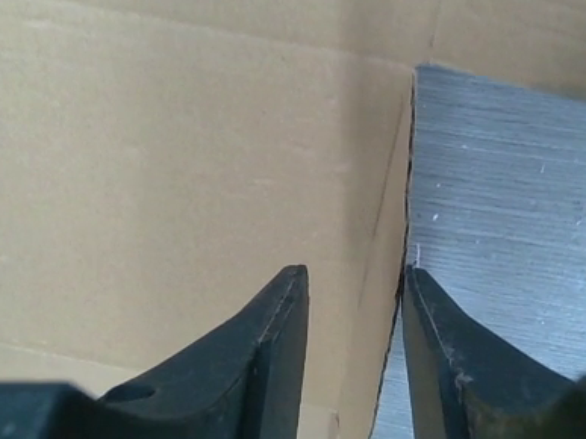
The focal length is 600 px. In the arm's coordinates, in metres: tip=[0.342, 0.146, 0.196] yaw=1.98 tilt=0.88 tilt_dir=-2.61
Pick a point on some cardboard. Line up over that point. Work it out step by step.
Cardboard: pixel (156, 38)
Going straight down, the gripper lands at: (402, 235)
Offset right in the picture ≈ -0.103 m
Offset up in the picture ≈ 0.092 m
Picture right, in the arm's axes = (cos(yaw), sin(yaw)) = (cos(1.98), sin(1.98)) = (-0.398, 0.917)
Picture up, in the arm's axes = (-sin(yaw), cos(yaw)) = (-0.917, -0.398)
Move = offset right * picture right + offset up * picture up = -0.103 * (-0.398, 0.917) + 0.092 * (-0.917, -0.398) = (-0.043, -0.131) m
New position = tip + move = (0.342, 0.146) + (-0.043, -0.131) = (0.299, 0.015) m
Length of the move = sqrt((-0.043)^2 + (-0.131)^2) = 0.138 m
Lined up before moving (within 0.02 m)? 0.138 >= 0.02, so no
